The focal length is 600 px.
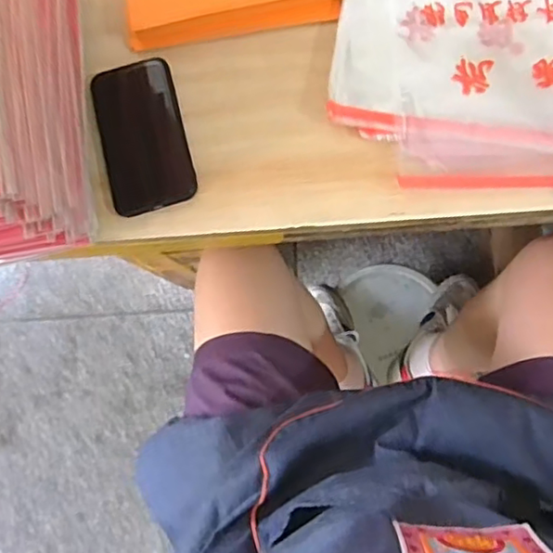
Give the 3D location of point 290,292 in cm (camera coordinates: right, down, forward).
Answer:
(2.3, 1.4, 71.3)

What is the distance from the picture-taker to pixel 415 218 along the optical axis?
532 mm

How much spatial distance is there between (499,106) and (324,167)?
17.5 centimetres

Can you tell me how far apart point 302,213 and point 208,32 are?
0.688ft

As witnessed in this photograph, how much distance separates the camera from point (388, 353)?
106.8 centimetres

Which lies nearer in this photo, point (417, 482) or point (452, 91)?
point (417, 482)

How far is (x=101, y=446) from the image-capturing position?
53.38 inches

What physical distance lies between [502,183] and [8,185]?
39.2 cm

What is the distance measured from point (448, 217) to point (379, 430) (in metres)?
0.214

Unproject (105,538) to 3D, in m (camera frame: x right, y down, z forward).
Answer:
(-0.320, 0.505, 1.331)

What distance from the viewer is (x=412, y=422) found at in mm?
563

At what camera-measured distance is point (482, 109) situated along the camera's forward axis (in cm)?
53.0

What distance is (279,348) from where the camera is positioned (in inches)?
25.96

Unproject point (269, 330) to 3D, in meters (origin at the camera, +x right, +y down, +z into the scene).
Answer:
(-0.001, 0.053, 0.661)

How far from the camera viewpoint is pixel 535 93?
52.3 cm

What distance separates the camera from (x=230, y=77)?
1.922ft

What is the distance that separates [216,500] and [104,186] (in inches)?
11.81

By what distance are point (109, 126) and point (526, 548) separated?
58.7 centimetres

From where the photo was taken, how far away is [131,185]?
2.381ft
